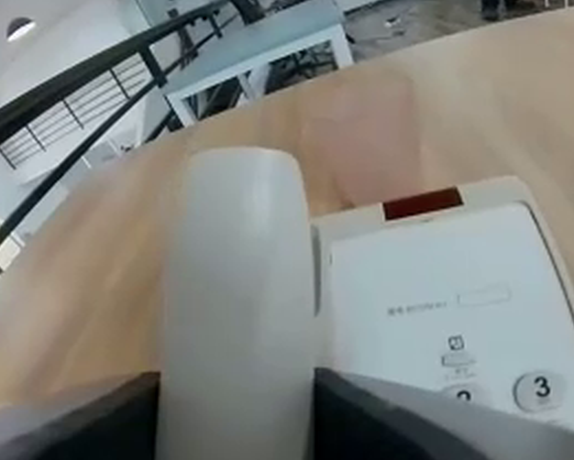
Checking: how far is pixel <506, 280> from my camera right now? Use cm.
About 13.2 centimetres.
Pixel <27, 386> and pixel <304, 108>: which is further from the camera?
Pixel <304, 108>.
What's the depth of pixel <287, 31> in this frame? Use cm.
About 127.4 centimetres.
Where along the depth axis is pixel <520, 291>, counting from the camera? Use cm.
About 12.8 centimetres.
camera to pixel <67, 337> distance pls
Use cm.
About 30.4 centimetres.
